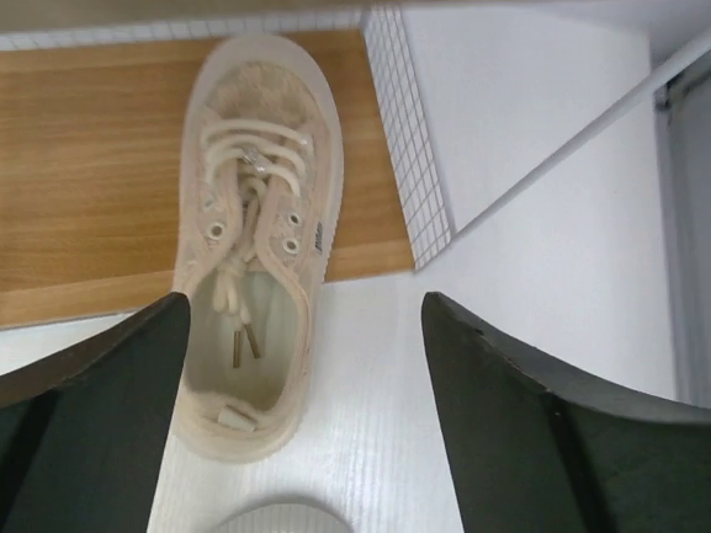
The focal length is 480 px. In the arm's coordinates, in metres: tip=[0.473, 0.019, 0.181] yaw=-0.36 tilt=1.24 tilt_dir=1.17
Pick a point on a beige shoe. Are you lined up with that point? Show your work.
Beige shoe: pixel (263, 156)
Going straight down, the gripper lands at: (289, 342)
Error right in the picture ≈ -0.015 m
Error up in the picture ≈ 0.091 m
Picture right, in the arm's axes = (cos(yaw), sin(yaw)) = (cos(-0.36), sin(-0.36)) = (0.936, -0.352)
Picture up, in the arm's axes = (-sin(yaw), cos(yaw)) = (0.352, 0.936)
Move = error right * picture right + error up * picture up = -0.015 * (0.936, -0.352) + 0.091 * (0.352, 0.936) = (0.018, 0.090) m
Target = tip + move = (0.473, 0.019) + (0.018, 0.090) = (0.491, 0.109) m
Length of the move = sqrt(0.018^2 + 0.090^2) = 0.092 m
Lined up (within 0.02 m)? 0.092 >= 0.02, so no
